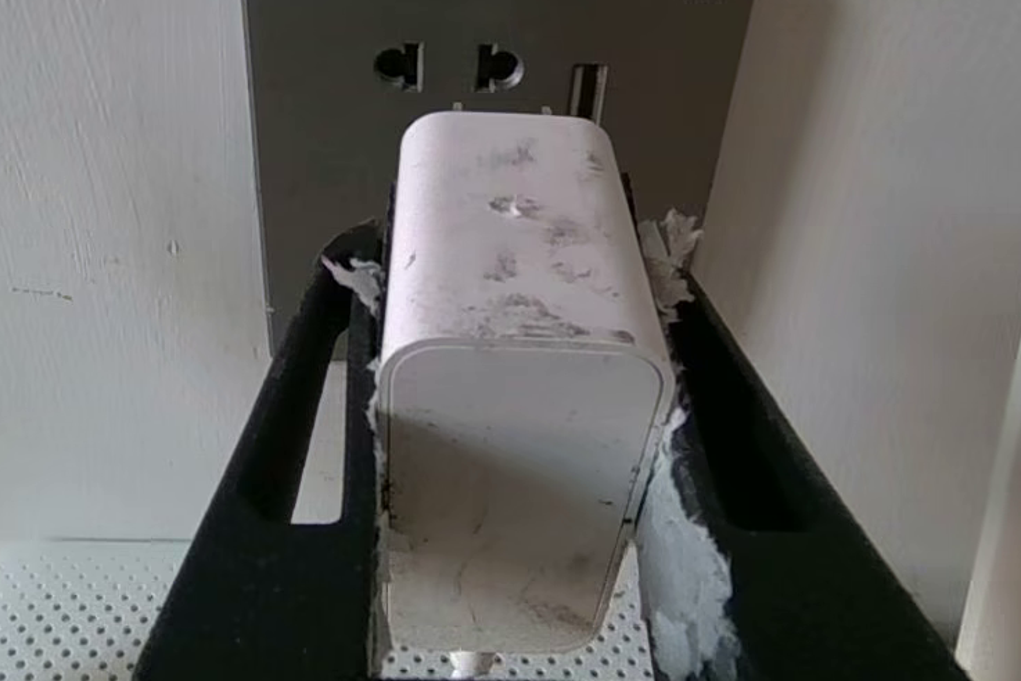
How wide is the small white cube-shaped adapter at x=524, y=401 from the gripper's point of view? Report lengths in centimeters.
2.9 cm
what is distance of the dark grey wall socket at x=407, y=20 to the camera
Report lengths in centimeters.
15.3 cm
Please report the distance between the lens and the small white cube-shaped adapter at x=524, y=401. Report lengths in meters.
0.089 m
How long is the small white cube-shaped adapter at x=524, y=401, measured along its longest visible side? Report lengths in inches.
2.7 in
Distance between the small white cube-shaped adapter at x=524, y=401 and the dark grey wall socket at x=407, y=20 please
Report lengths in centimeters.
8.6 cm
